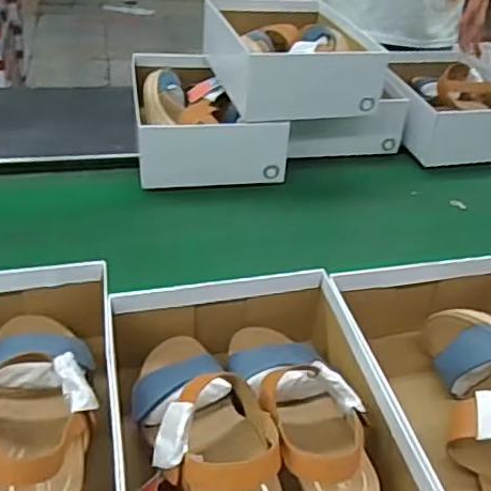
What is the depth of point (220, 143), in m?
1.013
